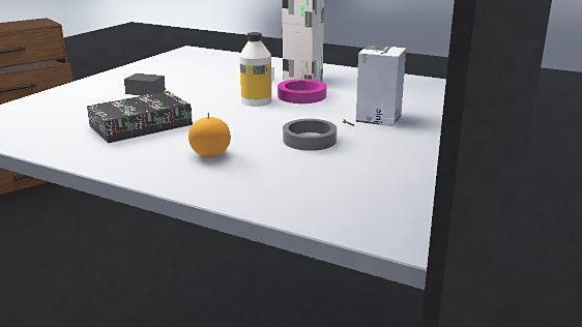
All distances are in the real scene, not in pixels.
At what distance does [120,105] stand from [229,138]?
264 millimetres

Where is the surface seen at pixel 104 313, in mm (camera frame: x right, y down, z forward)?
(-653, 522, 2049)

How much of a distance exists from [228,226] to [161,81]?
60.0 centimetres

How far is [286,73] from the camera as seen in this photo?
1.34m

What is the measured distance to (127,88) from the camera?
1284mm

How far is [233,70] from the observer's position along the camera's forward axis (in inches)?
57.90

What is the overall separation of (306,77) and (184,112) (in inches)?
13.46

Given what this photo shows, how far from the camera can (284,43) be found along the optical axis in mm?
1311

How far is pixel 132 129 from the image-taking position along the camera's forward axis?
41.09 inches

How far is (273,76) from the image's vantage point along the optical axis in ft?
4.54

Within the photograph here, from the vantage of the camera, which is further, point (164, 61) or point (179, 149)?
point (164, 61)

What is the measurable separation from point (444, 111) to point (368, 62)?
0.51 metres

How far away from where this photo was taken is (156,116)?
3.486 ft

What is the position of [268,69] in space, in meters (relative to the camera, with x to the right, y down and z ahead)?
(-0.046, -0.194, 1.194)

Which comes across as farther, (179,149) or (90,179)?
(179,149)

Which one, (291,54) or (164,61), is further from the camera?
(164,61)

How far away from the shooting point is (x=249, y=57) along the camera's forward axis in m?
1.17
